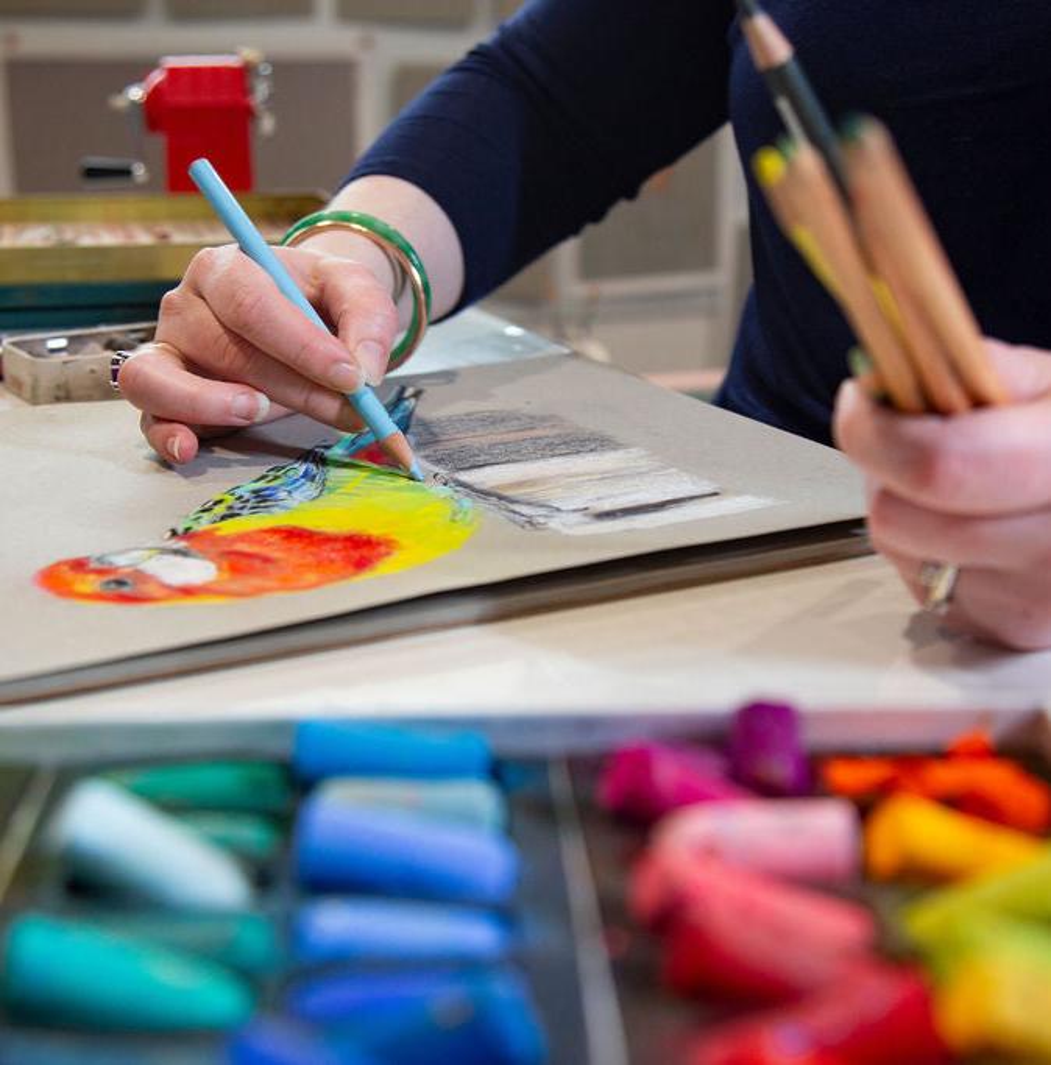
Along its longest axis, how long is the pastel stick at pixel (399, 855) in inches? Reply in plain English.
A ruler laid along the pastel stick at pixel (399, 855) would read about 1.7 inches.
Actual length of the purple pastel stick at pixel (663, 780), please. Give it in inches. Reply in plain English.
The span of the purple pastel stick at pixel (663, 780) along its longest direction is 1.2 inches.
The light blue colored pencil at pixel (303, 303): how long in inches? Reply in plain English.
The object referred to as the light blue colored pencil at pixel (303, 303) is roughly 5.0 inches long.
Width across the pastel stick at pixel (399, 855), please. Give it in inches. Reply in plain English.
For the pastel stick at pixel (399, 855), the width is 0.6 inches.
